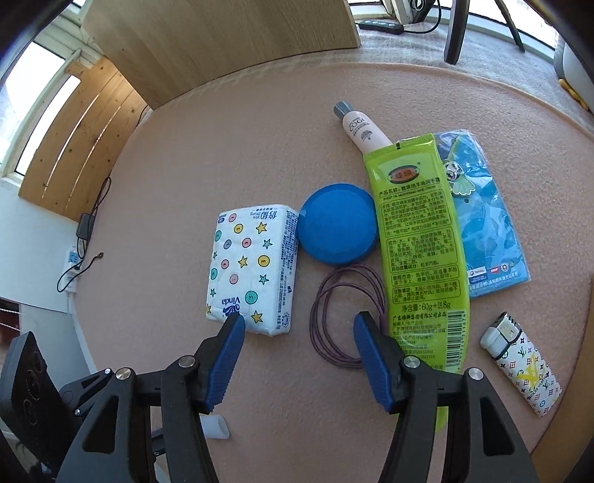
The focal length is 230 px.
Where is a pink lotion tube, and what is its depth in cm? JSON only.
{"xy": [362, 130], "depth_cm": 12.9}
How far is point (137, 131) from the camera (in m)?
0.44
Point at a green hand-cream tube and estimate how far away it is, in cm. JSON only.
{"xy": [419, 242], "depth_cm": 9.8}
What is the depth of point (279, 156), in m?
0.18
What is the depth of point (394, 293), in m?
0.10
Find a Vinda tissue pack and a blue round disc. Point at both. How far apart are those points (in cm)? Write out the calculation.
Vinda tissue pack: at (252, 268), depth ≈ 12.5 cm
Blue round disc: at (338, 222), depth ≈ 12.7 cm
Gap in the image plane ≈ 5.4 cm
Depth gap = 12.7 − 12.5 = 0.2 cm
Straight-line distance = √(gap in the image plane² + depth gap²) = √(5.4² + 0.2²) = 5.4 cm
